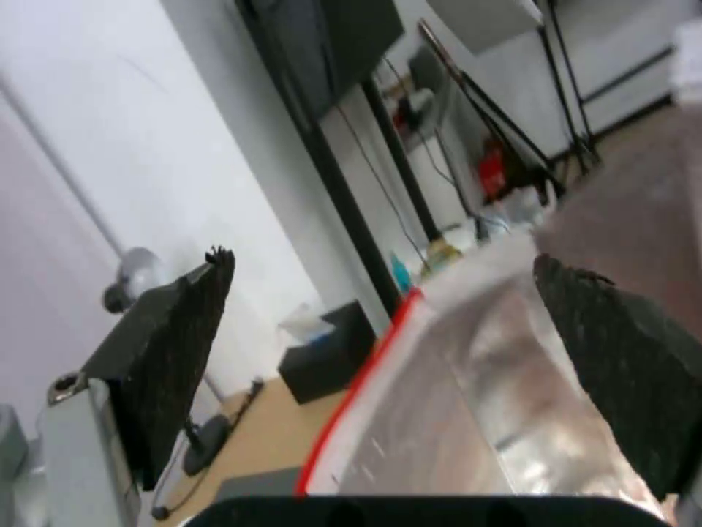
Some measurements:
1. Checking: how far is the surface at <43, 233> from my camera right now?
106.4 centimetres
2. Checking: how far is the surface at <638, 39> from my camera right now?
240.3 centimetres
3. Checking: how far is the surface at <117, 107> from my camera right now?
83.8 centimetres
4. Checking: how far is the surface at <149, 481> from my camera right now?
8.0 centimetres
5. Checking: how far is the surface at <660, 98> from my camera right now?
243.1 centimetres
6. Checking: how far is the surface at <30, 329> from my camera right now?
106.5 centimetres
